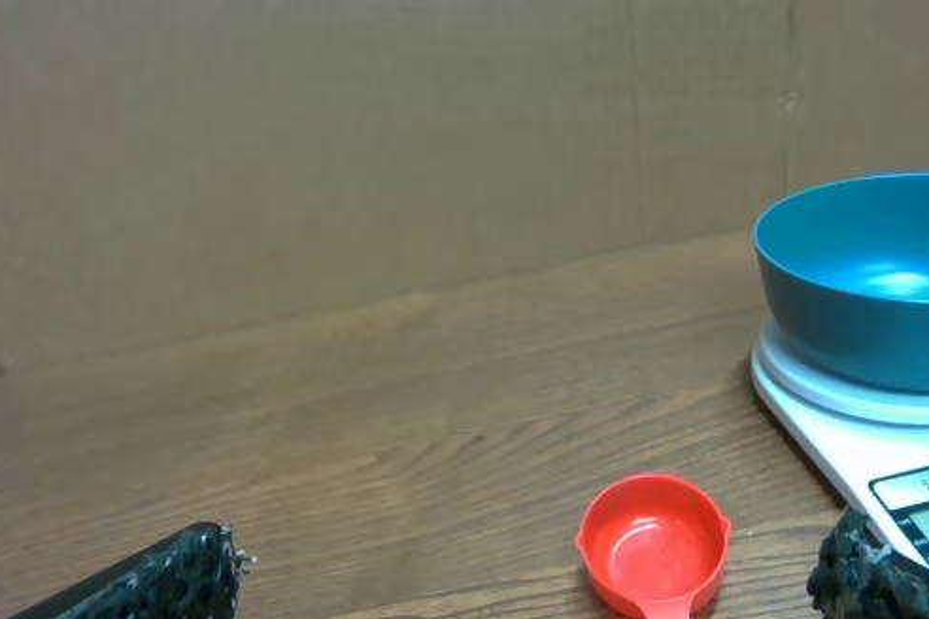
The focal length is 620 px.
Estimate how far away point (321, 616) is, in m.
0.296
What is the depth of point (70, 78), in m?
0.492
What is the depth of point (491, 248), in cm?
60.4
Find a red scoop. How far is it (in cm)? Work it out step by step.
Position in the image: (652, 540)
Edges: (585, 564), (717, 586)
Apparent size = sqrt((717 - 585)^2 + (586 - 564)^2) = 134 px
Real size: about 5.7 cm
Distance = focal length * real size / apparent size = 620 * 5.7 / 134 = 26.4 cm
